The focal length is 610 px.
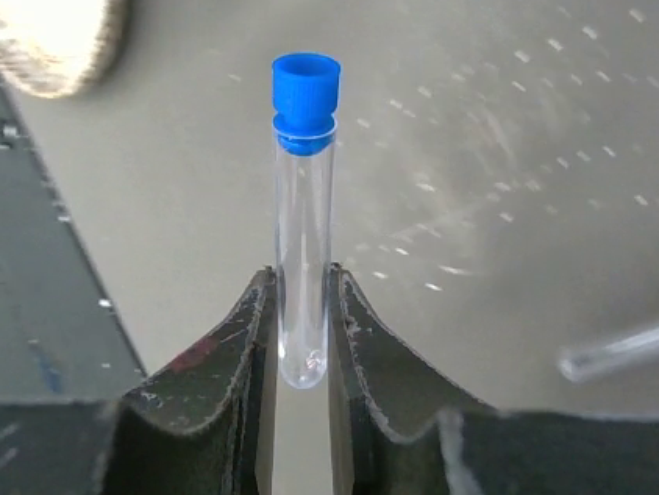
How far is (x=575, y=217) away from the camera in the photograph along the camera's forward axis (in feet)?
0.72

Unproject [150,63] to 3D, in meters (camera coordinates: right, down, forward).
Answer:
(-0.089, -0.092, 0.297)

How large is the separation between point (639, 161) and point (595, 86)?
30 millimetres

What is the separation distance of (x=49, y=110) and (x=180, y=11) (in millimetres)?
103

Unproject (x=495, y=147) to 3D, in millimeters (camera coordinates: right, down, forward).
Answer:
(62, -38, 229)

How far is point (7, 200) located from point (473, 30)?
0.28 meters

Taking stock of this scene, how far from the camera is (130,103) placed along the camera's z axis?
305mm

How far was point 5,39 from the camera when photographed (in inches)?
12.99

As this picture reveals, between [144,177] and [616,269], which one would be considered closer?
[616,269]

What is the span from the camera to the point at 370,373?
0.286ft

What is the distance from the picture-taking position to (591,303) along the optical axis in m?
0.22

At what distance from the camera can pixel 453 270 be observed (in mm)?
241

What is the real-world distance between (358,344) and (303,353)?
6.1 centimetres

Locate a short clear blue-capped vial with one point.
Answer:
[303,227]

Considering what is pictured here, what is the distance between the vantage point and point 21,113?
1.121 feet

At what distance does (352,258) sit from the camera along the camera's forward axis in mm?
260

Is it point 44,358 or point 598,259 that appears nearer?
point 598,259

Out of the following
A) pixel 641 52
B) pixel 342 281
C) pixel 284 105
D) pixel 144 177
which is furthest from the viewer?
pixel 144 177
